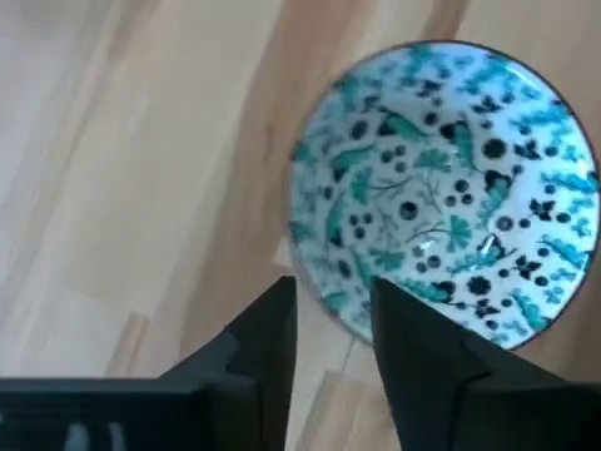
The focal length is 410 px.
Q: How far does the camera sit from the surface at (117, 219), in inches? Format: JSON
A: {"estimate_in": 8.0}
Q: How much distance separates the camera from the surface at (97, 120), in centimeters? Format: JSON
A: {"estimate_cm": 20.3}
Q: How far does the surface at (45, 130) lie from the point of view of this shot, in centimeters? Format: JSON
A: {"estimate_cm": 20.2}
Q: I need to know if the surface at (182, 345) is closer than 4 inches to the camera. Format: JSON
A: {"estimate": false}
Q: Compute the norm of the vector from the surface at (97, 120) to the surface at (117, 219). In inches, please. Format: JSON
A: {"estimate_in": 2.0}
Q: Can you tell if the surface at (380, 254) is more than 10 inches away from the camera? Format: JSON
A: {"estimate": false}
